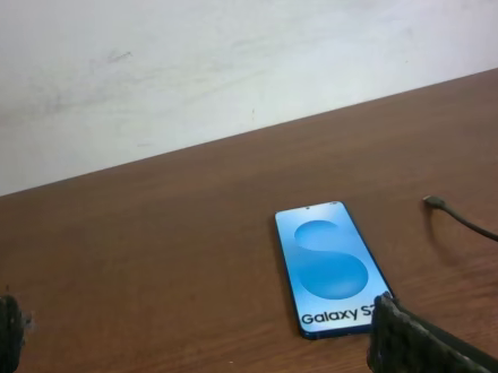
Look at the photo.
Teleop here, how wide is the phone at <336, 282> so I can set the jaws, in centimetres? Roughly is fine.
7 centimetres
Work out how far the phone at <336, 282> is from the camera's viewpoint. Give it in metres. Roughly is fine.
0.30 metres
